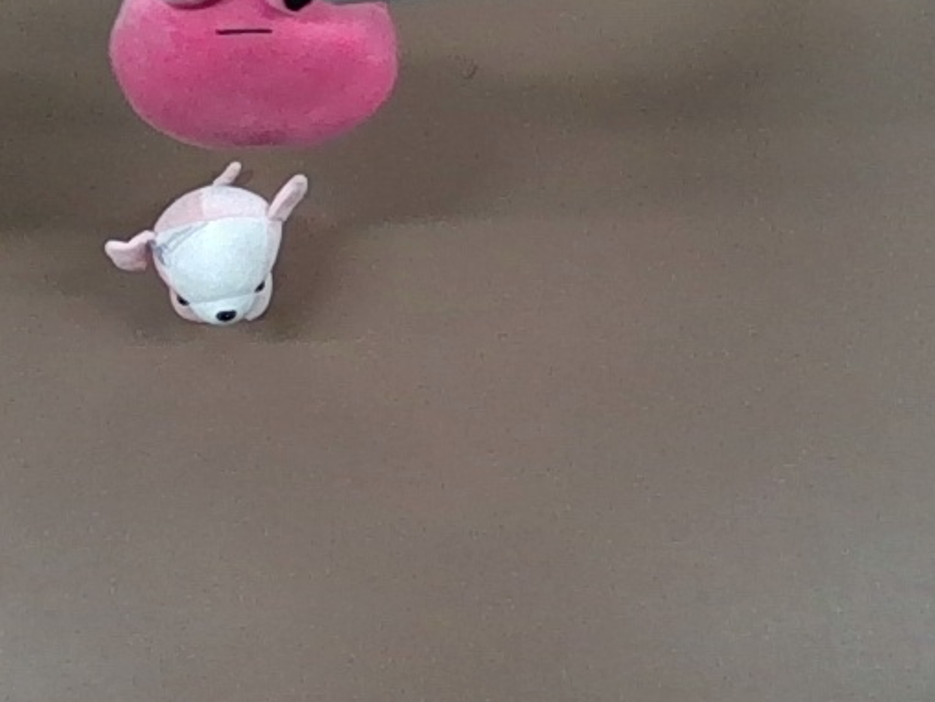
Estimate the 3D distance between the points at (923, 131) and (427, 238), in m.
0.490
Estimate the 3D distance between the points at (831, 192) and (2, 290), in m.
0.782
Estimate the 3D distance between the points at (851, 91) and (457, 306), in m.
0.449
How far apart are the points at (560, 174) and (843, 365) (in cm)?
30.4
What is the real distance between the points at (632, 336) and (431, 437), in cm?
20.5
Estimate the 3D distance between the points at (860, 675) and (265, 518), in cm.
50.5
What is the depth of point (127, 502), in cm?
105.7
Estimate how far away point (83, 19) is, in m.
1.236
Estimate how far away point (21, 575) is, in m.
1.035
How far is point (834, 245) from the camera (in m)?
1.124
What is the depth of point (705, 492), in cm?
104.6
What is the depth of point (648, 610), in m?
1.014
